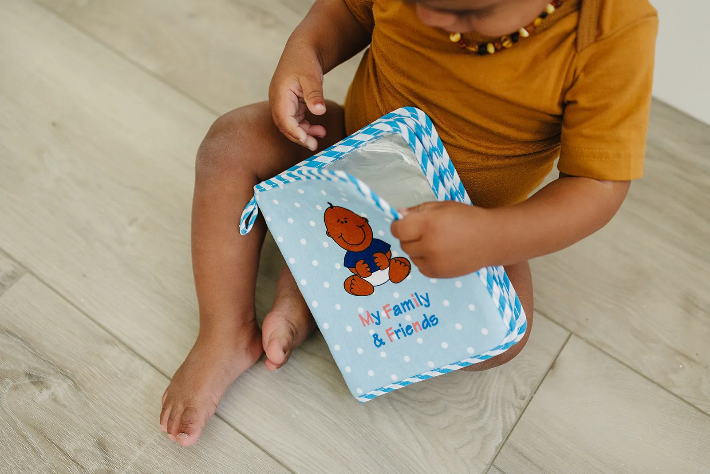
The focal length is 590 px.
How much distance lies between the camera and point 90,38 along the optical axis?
35.0 inches

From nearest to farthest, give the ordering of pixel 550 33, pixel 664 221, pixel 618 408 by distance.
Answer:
pixel 550 33 → pixel 618 408 → pixel 664 221

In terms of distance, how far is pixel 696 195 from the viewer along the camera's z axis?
79 cm

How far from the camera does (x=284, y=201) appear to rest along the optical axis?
0.55 m

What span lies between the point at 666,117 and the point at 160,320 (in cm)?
75

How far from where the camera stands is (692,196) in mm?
792

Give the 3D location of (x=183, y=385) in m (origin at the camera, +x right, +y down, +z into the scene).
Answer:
(-0.18, 0.15, 0.61)

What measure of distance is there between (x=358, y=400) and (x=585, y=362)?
0.89 ft

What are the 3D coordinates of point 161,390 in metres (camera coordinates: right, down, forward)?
(-0.21, 0.17, 0.65)

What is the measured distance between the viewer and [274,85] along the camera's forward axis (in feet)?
1.96

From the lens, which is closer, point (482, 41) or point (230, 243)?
point (482, 41)

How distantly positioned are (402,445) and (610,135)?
1.24ft

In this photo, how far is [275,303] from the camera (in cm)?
65

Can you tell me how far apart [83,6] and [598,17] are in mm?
789

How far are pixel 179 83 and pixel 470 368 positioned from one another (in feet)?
1.88

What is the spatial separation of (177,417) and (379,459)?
0.21 m

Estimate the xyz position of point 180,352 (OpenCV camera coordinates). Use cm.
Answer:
(-20, 13, 67)

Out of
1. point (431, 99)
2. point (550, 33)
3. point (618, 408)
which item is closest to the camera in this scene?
point (550, 33)

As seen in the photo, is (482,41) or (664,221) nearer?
(482,41)

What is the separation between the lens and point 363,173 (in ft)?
1.67

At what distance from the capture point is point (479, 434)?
636 millimetres

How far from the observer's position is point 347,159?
52 cm

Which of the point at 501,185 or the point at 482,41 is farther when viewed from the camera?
the point at 501,185
